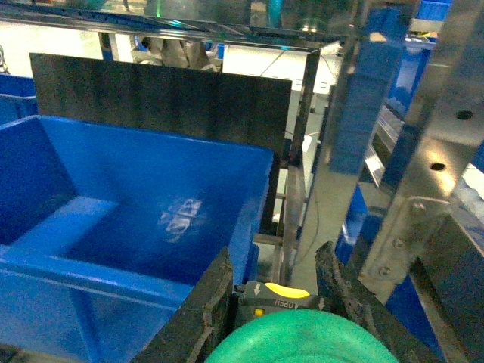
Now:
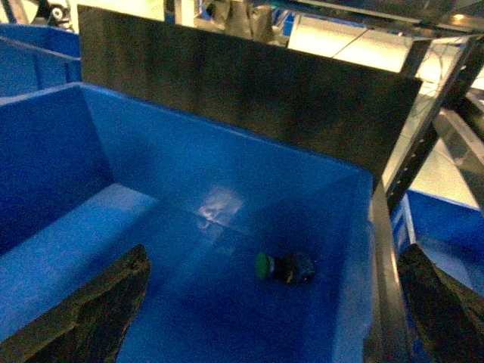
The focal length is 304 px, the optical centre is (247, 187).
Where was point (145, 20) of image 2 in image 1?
[89, 60]
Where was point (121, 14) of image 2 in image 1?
[68, 57]
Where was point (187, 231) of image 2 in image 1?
[145, 221]
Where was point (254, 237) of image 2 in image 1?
[200, 218]
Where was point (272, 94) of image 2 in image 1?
[194, 104]
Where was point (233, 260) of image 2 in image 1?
[184, 235]
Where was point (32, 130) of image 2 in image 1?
[3, 156]
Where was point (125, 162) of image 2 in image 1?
[85, 176]
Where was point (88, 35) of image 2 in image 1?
[41, 76]
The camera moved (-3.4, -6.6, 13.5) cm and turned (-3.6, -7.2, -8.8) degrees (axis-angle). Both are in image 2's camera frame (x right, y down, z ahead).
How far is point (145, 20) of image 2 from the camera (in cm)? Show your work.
Same point in image 1: (89, 60)
Lens distortion: small
Corrected for the turn = (89, 60) rotated by (3.6, 7.2, 8.8) degrees = (152, 25)
Parallax in x = 152 − 145 = 7 px, too small to triangulate
Depth by eye ≈ 41.5 cm
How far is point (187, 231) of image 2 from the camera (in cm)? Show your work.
Same point in image 1: (145, 221)
Lens distortion: small
Corrected for the turn = (145, 221) rotated by (3.6, 7.2, 8.8) degrees = (184, 188)
Parallax in y = 188 − 231 = -43 px
Pixels from centre = 188 − 187 = 1 px
Depth = (focal length × move down − pixels from centre × move ahead) ÷ parallax = (304 × (-6.6) − 1 × 13.5) ÷ (-43) = (-2006.4 − 13.5) ÷ (-43) = -2019.9 ÷ (-43) = 47.0 cm
